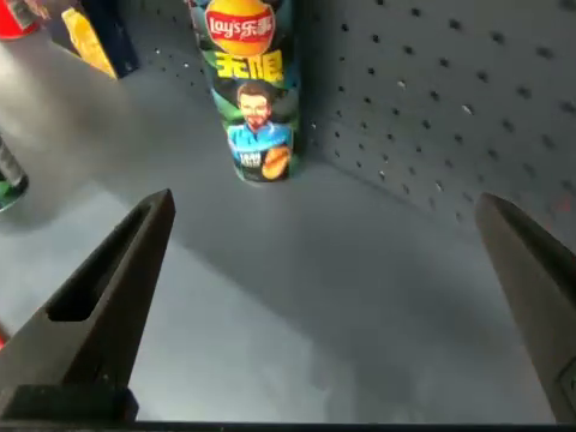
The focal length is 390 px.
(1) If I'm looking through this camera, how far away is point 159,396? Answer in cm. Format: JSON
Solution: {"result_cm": 29.1}
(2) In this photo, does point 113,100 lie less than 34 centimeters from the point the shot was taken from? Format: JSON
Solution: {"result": false}
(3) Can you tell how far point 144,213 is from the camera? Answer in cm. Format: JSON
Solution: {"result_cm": 11.1}
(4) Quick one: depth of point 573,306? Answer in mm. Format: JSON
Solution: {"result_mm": 78}
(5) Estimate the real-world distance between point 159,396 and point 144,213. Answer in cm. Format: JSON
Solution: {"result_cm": 23.1}
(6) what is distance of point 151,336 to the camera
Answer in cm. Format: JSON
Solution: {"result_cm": 31.7}
